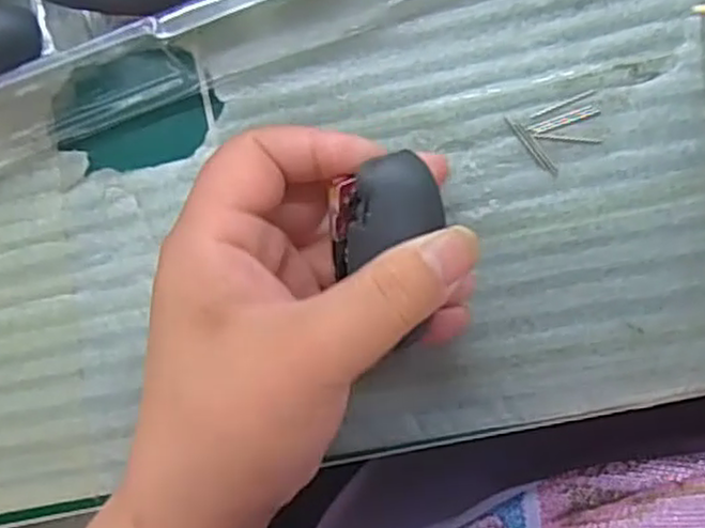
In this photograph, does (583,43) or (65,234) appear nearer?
(583,43)

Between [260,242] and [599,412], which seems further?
[599,412]

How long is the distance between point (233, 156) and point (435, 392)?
0.119m

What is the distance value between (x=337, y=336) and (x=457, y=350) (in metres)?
0.089

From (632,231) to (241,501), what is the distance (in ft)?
0.536

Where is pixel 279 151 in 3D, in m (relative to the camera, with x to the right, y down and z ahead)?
(-0.023, -0.036, 0.241)

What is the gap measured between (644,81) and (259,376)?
0.580 ft

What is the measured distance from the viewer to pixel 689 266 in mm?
272

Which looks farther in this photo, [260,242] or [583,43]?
[583,43]

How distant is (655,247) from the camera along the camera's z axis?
274 mm

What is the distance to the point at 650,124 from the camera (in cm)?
27.4

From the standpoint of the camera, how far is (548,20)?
0.281 meters

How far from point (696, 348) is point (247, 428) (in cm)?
16.5

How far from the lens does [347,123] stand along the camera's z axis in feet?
0.959

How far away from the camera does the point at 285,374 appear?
0.207m

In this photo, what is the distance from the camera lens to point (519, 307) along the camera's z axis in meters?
0.284

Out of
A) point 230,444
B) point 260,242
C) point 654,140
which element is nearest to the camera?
point 230,444

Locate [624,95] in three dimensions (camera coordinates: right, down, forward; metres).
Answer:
(0.100, -0.062, 0.277)

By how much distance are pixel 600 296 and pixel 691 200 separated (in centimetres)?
4.7

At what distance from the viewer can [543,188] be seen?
0.929 feet

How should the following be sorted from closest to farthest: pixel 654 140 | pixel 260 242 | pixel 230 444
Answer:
pixel 230 444 → pixel 260 242 → pixel 654 140

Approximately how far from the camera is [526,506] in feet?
0.947

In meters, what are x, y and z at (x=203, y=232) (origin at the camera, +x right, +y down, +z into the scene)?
(-0.044, -0.009, 0.226)
